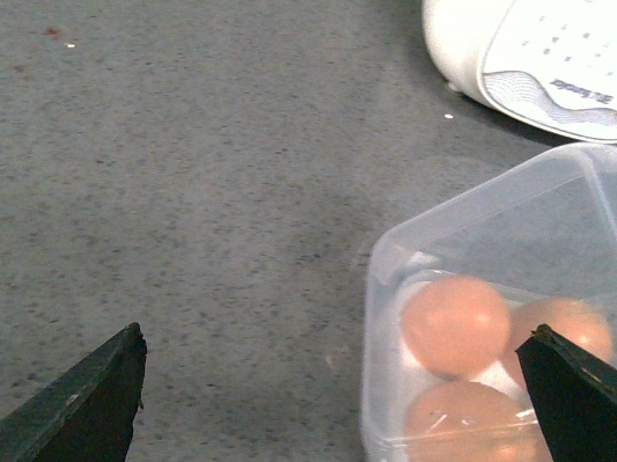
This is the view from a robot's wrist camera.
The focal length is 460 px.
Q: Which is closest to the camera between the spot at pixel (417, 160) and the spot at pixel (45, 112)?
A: the spot at pixel (45, 112)
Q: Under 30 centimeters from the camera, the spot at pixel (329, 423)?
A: yes
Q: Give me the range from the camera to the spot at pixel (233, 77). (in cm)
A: 33.7 centimeters
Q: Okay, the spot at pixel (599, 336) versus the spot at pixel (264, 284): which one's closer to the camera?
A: the spot at pixel (599, 336)
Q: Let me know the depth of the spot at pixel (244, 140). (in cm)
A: 29.9 centimeters
